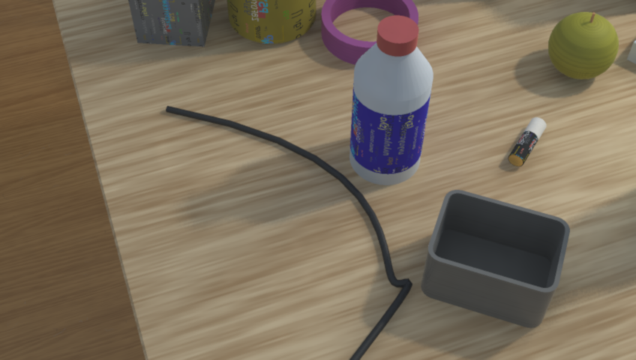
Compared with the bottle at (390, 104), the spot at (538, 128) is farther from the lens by 10 cm.
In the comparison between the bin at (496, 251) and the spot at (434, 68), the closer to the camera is the bin at (496, 251).
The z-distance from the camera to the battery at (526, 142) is 72 cm.
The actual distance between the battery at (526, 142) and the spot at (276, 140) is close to 21 cm.
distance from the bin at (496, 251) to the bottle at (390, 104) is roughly 15 cm
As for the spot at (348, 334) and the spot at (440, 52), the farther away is the spot at (440, 52).
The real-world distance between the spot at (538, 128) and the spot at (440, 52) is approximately 13 cm.
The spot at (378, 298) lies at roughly 64 cm from the camera.
